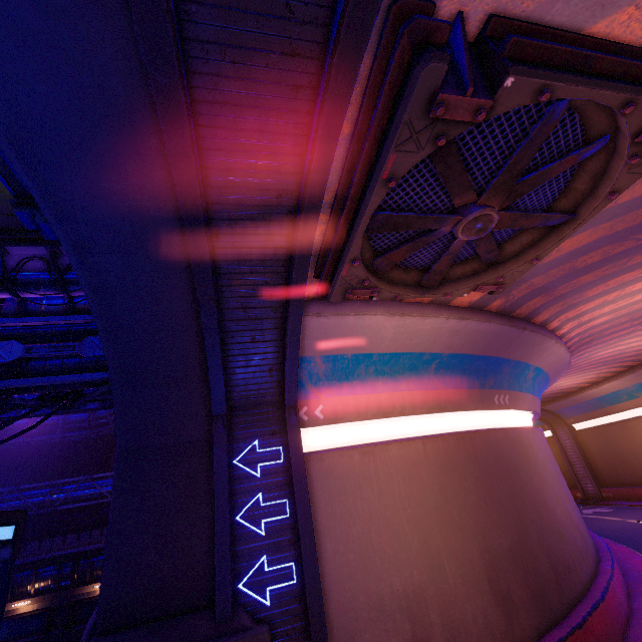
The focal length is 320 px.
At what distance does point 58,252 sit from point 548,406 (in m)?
49.1

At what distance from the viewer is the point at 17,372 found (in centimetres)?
1030

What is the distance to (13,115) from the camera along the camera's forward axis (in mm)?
4641

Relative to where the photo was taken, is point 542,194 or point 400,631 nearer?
point 542,194

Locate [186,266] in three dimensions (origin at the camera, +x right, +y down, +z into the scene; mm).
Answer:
(-3190, -1293, 7590)

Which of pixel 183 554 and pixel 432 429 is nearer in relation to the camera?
pixel 183 554

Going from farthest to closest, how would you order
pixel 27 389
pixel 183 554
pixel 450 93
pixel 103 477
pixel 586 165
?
pixel 103 477
pixel 27 389
pixel 183 554
pixel 586 165
pixel 450 93

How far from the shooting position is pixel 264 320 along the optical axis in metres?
8.62

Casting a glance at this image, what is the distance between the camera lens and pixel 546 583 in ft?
37.4

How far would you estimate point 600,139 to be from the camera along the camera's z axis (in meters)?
5.70

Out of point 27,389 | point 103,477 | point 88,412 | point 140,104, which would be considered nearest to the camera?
point 140,104

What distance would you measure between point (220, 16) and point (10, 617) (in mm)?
37767

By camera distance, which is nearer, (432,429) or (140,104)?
(140,104)

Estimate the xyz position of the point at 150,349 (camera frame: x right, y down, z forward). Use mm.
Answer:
(-4593, 772, 8672)

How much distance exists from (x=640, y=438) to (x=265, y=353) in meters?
42.9

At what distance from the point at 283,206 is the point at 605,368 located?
3584cm

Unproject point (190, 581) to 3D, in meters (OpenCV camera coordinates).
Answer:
(-3.18, 6.32, 7.80)

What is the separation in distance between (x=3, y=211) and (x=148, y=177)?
26.0ft

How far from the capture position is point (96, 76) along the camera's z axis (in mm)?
4383

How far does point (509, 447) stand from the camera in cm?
1420

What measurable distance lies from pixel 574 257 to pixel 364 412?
8.77m

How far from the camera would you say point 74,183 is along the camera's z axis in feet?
18.6

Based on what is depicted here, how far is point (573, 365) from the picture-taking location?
25.7 metres
